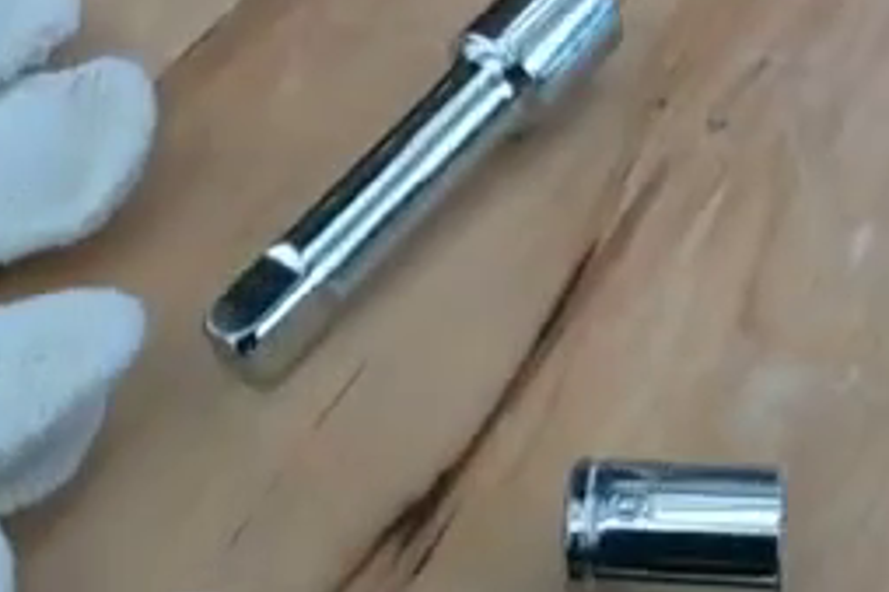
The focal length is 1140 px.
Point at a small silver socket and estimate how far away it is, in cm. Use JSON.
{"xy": [680, 541], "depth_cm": 11.1}
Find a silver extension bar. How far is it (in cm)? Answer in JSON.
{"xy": [397, 162], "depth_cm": 14.5}
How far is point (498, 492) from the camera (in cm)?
12.9
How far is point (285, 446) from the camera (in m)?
0.14
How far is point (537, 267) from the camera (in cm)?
14.6
